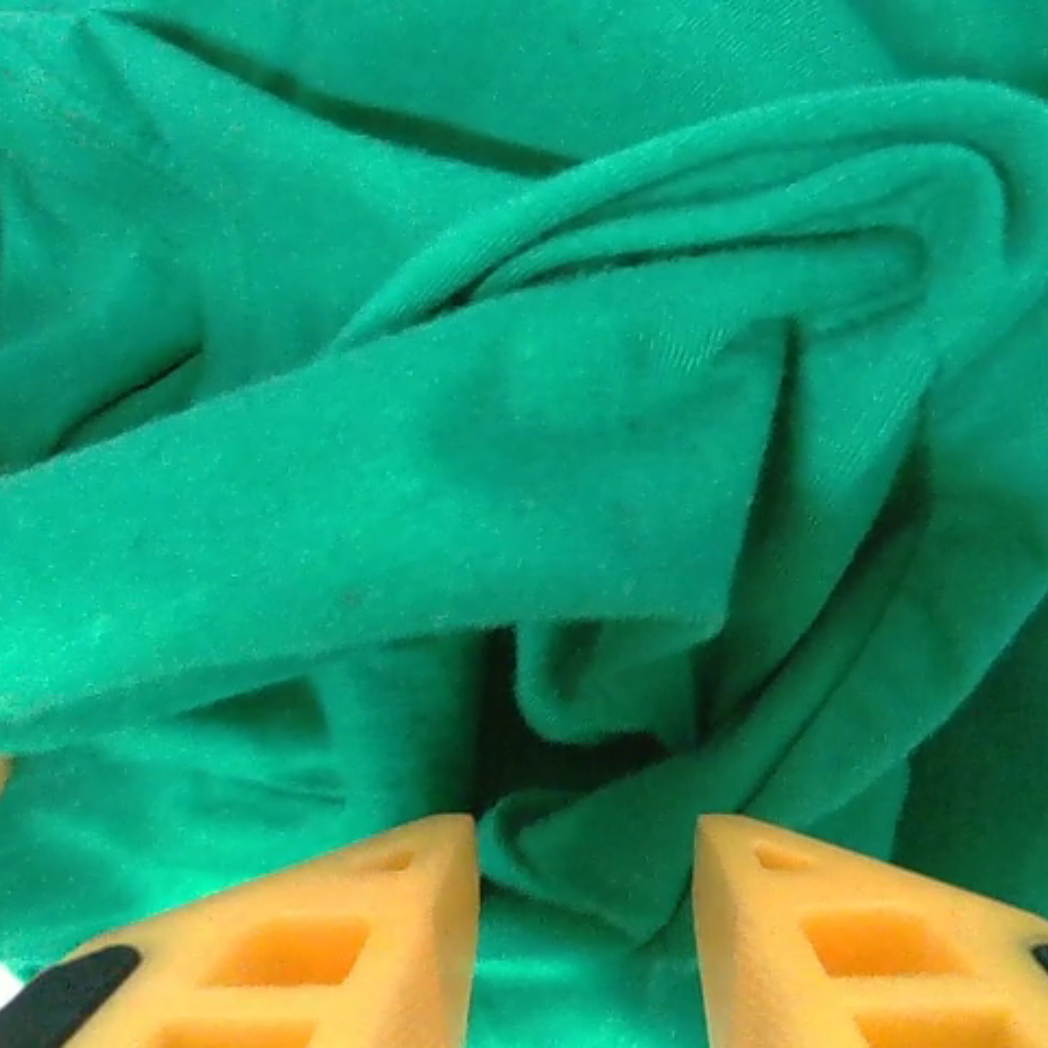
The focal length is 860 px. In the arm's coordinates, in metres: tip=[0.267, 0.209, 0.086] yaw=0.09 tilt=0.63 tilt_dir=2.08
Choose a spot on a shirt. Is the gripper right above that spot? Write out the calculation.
Shirt: at (603, 841)
Where the gripper would land: (615, 832)
Error right in the picture ≈ -0.001 m
Error up in the picture ≈ -0.002 m
Picture right, in the arm's axes = (cos(yaw), sin(yaw)) = (cos(0.09), sin(0.09)) = (0.996, 0.090)
Picture up, in the arm's axes = (-sin(yaw), cos(yaw)) = (-0.090, 0.996)
Move = error right * picture right + error up * picture up = -0.001 * (0.996, 0.090) + (-0.002) * (-0.090, 0.996) = (-0.001, -0.002) m
Target = tip + move = (0.267, 0.209) + (-0.001, -0.002) = (0.266, 0.207) m
Distance to move = sqrt((-0.001)^2 + (-0.002)^2) = 0.002 m
Lined up (within 0.02 m)? 0.002 < 0.02, so yes
